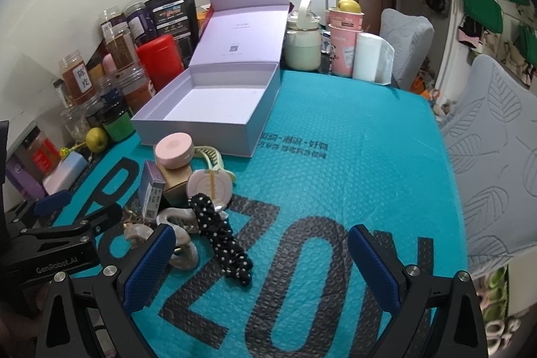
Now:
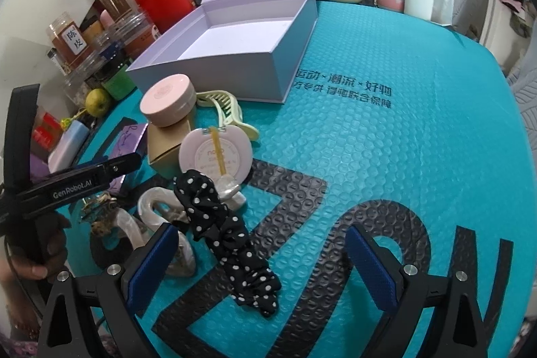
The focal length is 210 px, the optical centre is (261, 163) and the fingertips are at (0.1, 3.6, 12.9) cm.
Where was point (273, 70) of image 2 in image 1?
[246, 136]
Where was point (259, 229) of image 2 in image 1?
[238, 236]
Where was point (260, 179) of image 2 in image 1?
[237, 206]
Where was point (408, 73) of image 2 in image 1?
[342, 131]
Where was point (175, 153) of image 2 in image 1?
[182, 186]
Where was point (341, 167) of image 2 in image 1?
[289, 197]
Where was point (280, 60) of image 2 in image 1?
[250, 128]
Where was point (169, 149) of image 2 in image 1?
[176, 185]
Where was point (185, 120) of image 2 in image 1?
[188, 165]
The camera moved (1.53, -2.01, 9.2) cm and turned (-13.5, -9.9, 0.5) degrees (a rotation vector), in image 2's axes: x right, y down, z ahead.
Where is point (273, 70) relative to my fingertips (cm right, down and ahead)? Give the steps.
Same point in image 1: (246, 136)
Lens distortion: too large to triangulate
Depth by eye ~ 16.7 cm
Right of the camera ~ 1.0 cm
Down from the camera ~ -8.0 cm
From the fingertips = (right, down, depth) - fingertips = (1.0, -8.0, 16.7) - (0.1, 3.6, 12.9) = (0.9, -11.6, 3.8) cm
Is that point where the fingertips would close? no
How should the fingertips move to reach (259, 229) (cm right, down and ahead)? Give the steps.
Same point in image 1: (238, 236)
Lens distortion: small
Corrected for the turn = (238, 236) rotated by (13.5, 9.9, -0.5) degrees = (275, 184)
Parallax in y = 184 - 229 = -45 px
Pixels from centre = 184 - 163 = 21 px
Depth = (focal length * move down - pixels from centre * move ahead) / parallax = (210 * (-2.01) - 21 * 9.2) / (-45) = (-422.1 - 193.2) / (-45) = -615.3 / (-45) = 13.7 cm
Right of the camera ~ -0.1 cm
Down from the camera ~ 4.5 cm
From the fingertips = (right, down, depth) - fingertips = (-0.1, 4.5, 13.7) - (0.1, 3.6, 12.9) = (-0.2, 0.9, 0.8) cm
Is that point where the fingertips would close? maybe
